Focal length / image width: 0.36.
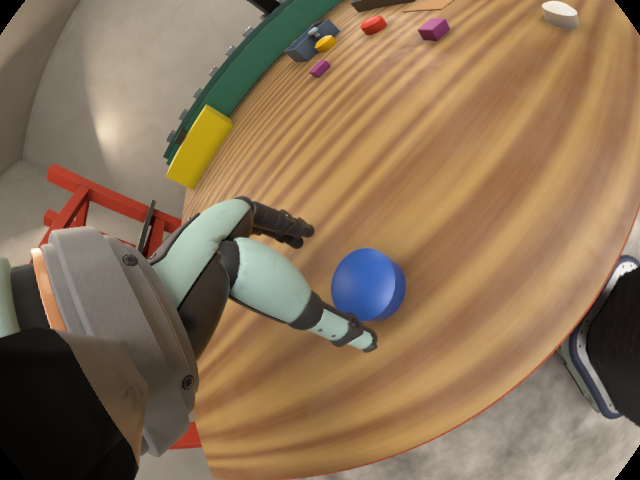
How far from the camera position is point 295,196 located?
0.975 ft

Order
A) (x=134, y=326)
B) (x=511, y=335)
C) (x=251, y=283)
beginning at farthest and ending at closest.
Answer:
1. (x=511, y=335)
2. (x=251, y=283)
3. (x=134, y=326)

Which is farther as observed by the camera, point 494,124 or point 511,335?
point 494,124

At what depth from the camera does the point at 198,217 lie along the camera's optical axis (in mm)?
83

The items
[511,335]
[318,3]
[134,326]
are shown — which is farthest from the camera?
[318,3]

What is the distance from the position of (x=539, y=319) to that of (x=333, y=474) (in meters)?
1.451

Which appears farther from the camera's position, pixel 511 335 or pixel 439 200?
pixel 439 200

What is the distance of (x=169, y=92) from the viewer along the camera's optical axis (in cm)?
172.5

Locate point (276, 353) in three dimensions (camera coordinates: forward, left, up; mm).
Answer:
(229, 48, -125)

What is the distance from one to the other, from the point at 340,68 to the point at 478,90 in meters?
0.292

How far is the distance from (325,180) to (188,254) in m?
0.224

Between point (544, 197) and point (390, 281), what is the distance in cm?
13.4

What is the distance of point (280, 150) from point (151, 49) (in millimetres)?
2625

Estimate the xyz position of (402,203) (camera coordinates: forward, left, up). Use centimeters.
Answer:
(18.8, -7.2, 3.2)

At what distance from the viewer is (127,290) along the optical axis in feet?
0.102

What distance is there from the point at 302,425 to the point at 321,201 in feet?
0.798

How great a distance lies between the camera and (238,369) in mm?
264

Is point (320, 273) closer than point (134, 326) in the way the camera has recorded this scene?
No

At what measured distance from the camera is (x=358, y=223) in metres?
0.214

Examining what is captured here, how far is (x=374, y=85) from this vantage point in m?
0.268

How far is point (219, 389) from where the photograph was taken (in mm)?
281

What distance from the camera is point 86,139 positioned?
1462 mm

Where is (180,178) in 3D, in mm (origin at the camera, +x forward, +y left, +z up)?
(752, 541, 238)
